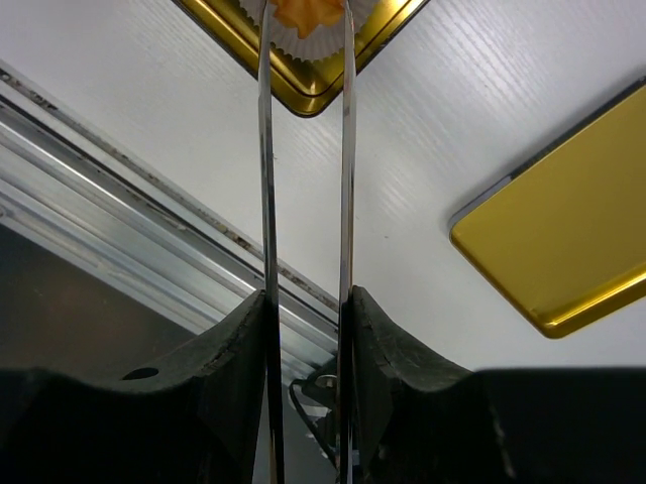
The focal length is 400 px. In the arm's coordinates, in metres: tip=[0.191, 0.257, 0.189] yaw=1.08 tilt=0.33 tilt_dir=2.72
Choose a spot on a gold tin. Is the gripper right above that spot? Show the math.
Gold tin: pixel (555, 237)
Going straight down, the gripper lands at: (322, 153)
Gap right in the image ≈ 0.188 m
Gap up in the image ≈ -0.070 m
Image right, in the arm's axes = (cos(yaw), sin(yaw)) = (cos(1.08), sin(1.08)) = (0.471, 0.882)
Image up, in the arm's axes = (-sin(yaw), cos(yaw)) = (-0.882, 0.471)
Move = gap right × image right + gap up × image up = 0.188 × (0.471, 0.882) + (-0.070) × (-0.882, 0.471) = (0.150, 0.133) m
Target = tip + move = (0.191, 0.257) + (0.150, 0.133) = (0.341, 0.390) m
Length of the move = √(0.150² + 0.133²) = 0.200 m
Lined up (within 0.02 m)? 0.200 ≥ 0.02, so no
